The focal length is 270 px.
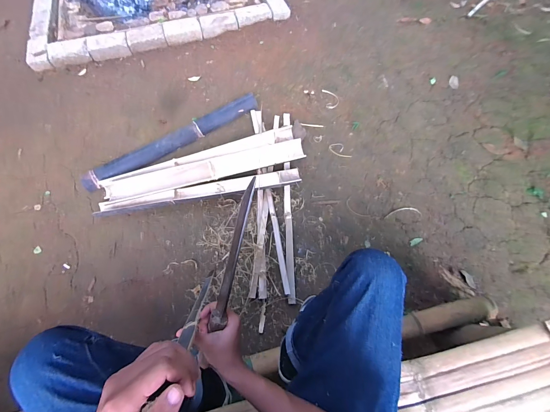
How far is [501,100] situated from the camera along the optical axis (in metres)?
1.512

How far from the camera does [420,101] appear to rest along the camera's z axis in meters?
1.445

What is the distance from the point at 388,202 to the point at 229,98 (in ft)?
3.249

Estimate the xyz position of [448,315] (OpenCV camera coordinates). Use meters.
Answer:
(0.553, 0.349, 0.850)

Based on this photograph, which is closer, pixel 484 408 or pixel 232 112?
pixel 484 408

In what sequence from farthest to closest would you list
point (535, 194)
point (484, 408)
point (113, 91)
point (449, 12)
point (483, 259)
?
point (449, 12)
point (113, 91)
point (535, 194)
point (483, 259)
point (484, 408)

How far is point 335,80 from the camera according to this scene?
1.473 meters

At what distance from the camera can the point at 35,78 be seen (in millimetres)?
1543

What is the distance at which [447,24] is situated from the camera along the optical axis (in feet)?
5.730

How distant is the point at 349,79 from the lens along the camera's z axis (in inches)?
58.19

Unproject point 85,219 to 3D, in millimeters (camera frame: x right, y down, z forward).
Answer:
(-855, 62, 1198)

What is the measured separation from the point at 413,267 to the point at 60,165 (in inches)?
66.50

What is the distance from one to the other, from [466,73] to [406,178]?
2.691 ft

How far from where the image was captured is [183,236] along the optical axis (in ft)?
3.821

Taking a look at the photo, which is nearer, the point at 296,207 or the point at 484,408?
the point at 484,408

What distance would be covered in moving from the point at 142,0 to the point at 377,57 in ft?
5.522

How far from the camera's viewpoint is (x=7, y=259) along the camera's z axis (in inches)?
45.06

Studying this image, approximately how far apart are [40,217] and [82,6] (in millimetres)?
1454

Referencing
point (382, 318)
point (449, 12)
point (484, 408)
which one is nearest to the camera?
point (382, 318)

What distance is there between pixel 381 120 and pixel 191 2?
1.628 metres

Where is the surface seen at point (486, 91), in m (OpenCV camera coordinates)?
(1.202, -0.653, 1.509)

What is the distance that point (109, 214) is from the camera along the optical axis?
1197mm

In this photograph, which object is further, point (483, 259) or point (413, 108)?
point (413, 108)
